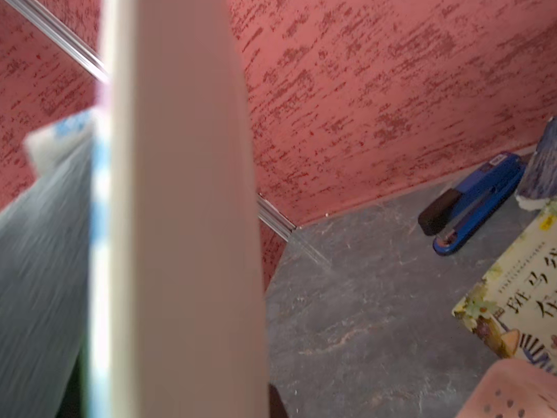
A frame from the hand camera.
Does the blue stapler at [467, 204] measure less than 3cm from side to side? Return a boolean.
false
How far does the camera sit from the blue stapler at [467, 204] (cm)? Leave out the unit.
47.0
